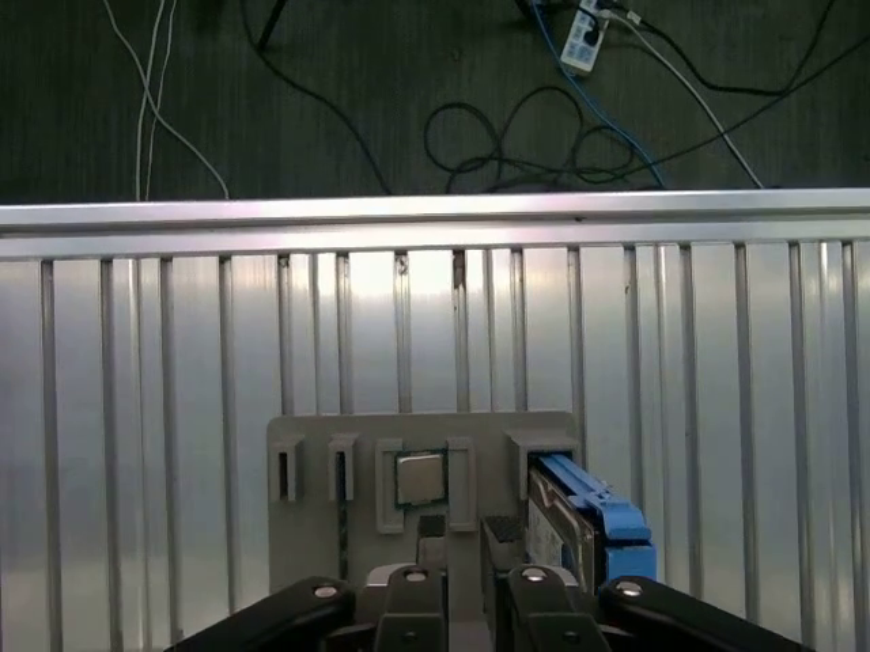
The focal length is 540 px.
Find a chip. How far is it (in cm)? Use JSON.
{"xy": [419, 478], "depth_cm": 35.2}
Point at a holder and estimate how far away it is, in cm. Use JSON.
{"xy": [316, 438], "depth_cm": 36.0}
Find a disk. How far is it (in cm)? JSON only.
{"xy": [587, 527], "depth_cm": 22.2}
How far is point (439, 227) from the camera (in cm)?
37.8
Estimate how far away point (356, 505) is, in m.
0.359
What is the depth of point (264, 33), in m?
1.196
